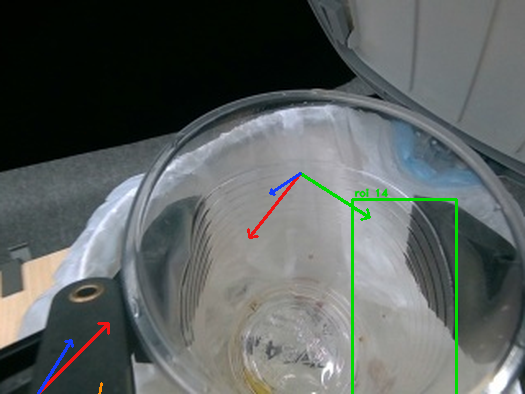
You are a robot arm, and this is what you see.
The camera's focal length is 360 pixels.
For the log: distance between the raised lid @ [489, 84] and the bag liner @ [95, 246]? 19.1 cm
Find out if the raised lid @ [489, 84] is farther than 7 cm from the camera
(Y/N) Y
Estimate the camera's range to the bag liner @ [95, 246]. 16.4 cm
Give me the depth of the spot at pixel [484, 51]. 14.4 cm
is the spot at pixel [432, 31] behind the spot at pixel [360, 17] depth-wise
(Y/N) N
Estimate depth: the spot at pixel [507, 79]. 14.5 cm
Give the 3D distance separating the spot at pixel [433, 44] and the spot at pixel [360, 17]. 4.5 cm
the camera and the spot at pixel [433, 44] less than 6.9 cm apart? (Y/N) N
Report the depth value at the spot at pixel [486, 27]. 13.6 cm
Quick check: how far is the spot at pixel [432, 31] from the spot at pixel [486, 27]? 2.7 cm
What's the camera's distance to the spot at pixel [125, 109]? 102.9 cm
